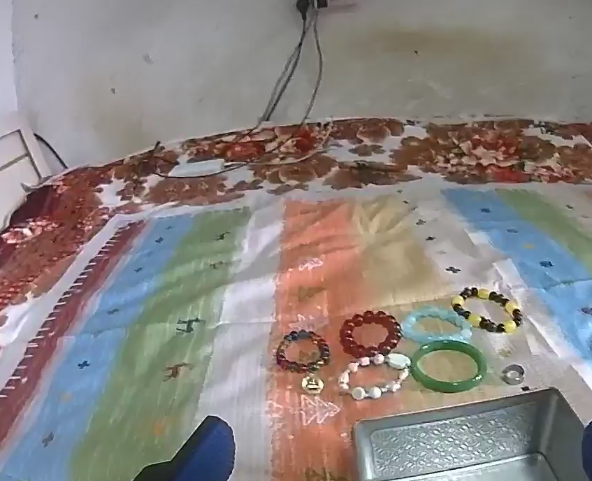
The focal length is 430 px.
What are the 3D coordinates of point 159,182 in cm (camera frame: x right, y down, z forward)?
(-35.1, -15.1, 105.5)

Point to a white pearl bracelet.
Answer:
[376,376]

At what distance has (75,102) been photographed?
116.5 centimetres

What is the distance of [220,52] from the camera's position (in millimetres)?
1118

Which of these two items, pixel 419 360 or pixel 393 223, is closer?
pixel 419 360

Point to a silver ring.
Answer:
(512,376)

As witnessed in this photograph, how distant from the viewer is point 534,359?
357mm

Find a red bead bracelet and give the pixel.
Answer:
[370, 331]

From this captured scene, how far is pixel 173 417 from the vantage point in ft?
1.172

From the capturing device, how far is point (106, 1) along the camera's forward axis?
3.423ft

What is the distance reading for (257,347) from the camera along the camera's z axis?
0.445m

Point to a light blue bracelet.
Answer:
(436, 326)

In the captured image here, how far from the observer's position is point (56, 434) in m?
0.347

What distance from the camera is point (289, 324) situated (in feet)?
1.569

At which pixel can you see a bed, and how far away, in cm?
(51, 232), 87.3 cm

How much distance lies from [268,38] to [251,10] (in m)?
0.095

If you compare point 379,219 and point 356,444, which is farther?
point 379,219

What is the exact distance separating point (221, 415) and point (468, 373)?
23.0cm

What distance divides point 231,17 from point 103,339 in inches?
36.69

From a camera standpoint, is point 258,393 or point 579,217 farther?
point 579,217

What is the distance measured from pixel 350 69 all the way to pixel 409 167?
0.369 metres

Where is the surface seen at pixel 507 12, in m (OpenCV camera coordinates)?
(0.562, -0.703, 1.032)

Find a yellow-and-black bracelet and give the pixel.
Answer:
[486, 310]
